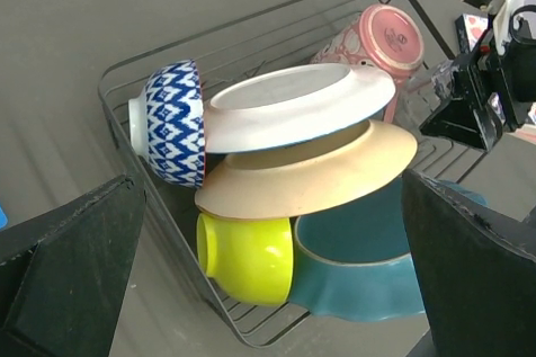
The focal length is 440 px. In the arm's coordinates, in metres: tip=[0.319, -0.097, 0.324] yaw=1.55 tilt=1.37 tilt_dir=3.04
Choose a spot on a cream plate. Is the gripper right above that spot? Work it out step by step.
Cream plate: at (291, 106)
Where the gripper would land: (146, 288)
Error right in the image ~ 0.073 m
Error up in the image ~ 0.122 m
Image right, in the arm's axes = (cos(yaw), sin(yaw)) = (cos(1.55), sin(1.55)) = (0.021, 1.000)
Image up, in the arm's axes = (-sin(yaw), cos(yaw)) = (-1.000, 0.021)
Move = error right * image right + error up * image up = 0.073 * (0.021, 1.000) + 0.122 * (-1.000, 0.021) = (-0.120, 0.076) m
Target = tip + move = (0.319, -0.097) + (-0.120, 0.076) = (0.199, -0.021) m
Length of the move = sqrt((-0.120)**2 + 0.076**2) = 0.142 m
Lined up (within 0.02 m)? 0.142 >= 0.02, so no
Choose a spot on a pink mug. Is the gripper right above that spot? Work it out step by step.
Pink mug: at (383, 38)
Where the gripper would land: (146, 288)
Error right in the image ~ 0.193 m
Error up in the image ~ 0.243 m
Image right, in the arm's axes = (cos(yaw), sin(yaw)) = (cos(1.55), sin(1.55)) = (0.021, 1.000)
Image up, in the arm's axes = (-sin(yaw), cos(yaw)) = (-1.000, 0.021)
Move = error right * image right + error up * image up = 0.193 * (0.021, 1.000) + 0.243 * (-1.000, 0.021) = (-0.239, 0.198) m
Target = tip + move = (0.319, -0.097) + (-0.239, 0.198) = (0.080, 0.101) m
Length of the move = sqrt((-0.239)**2 + 0.198**2) = 0.310 m
Lined up (within 0.02 m)? 0.310 >= 0.02, so no
